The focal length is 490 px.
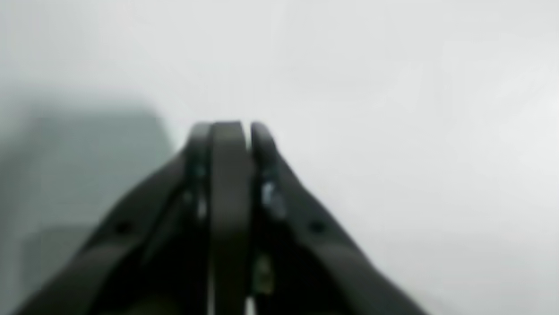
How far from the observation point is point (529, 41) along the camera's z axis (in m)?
0.141

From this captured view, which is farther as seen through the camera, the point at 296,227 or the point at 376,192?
the point at 376,192

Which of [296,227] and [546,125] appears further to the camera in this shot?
[546,125]

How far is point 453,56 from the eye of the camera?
14.3cm

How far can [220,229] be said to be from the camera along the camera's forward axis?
93mm

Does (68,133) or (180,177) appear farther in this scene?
(68,133)

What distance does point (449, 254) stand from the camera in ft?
0.504

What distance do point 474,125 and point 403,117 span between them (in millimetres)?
19

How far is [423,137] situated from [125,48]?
0.095m

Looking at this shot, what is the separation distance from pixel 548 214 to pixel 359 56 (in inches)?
2.77

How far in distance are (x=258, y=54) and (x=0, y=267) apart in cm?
12.0

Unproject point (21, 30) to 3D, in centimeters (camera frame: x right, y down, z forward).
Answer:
(-8.5, -4.2, 15.1)

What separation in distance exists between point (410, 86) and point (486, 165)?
3.1 centimetres

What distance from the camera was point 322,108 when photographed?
149 mm

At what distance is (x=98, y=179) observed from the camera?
157mm

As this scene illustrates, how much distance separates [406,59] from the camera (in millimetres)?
144

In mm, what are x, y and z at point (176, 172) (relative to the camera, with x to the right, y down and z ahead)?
(-21, 3, 98)

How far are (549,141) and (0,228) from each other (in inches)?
6.99

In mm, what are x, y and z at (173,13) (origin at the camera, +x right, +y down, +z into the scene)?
(-33, -44, 147)

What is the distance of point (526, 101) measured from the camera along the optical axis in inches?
5.64

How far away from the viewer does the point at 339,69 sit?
0.480 ft
